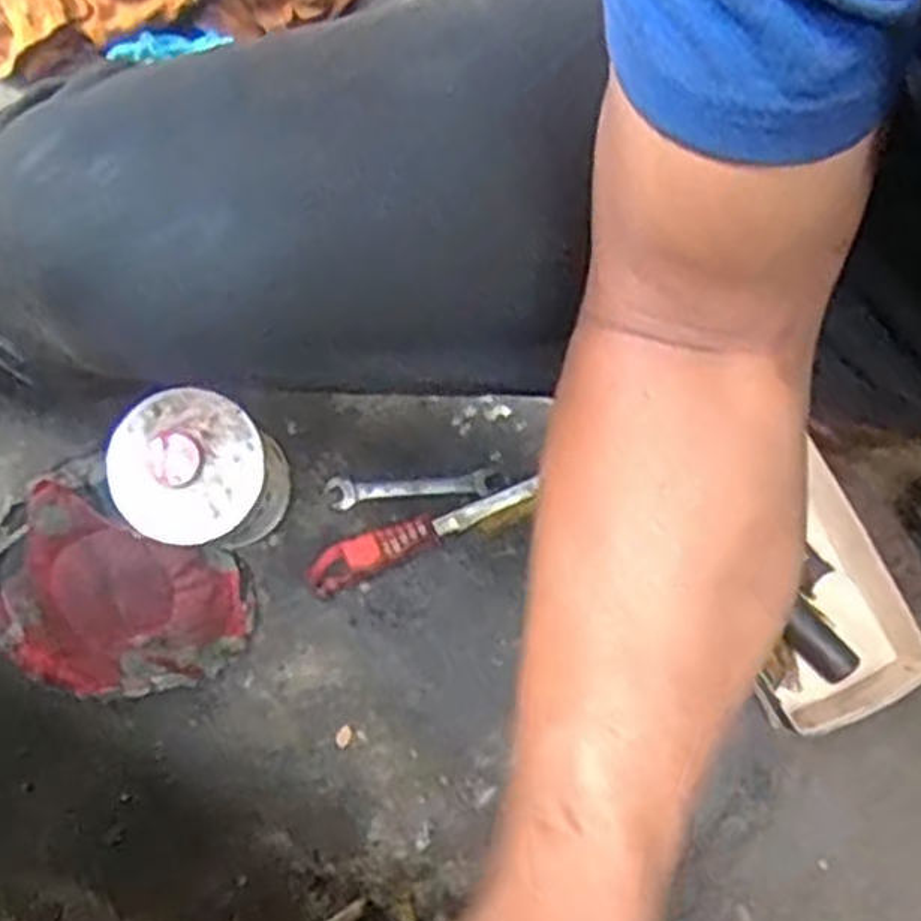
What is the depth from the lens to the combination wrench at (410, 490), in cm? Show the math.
Edges: (325, 495), (496, 485)
True size across the view ≈ 12.5 cm
Size in pixels = √((496 - 325)² + (495 - 485)²) = 171 px
Focal length ≈ 1050 px
Depth = focal length × true size / size in pixels = 1050 × 12.5 / 171 = 76.8 cm
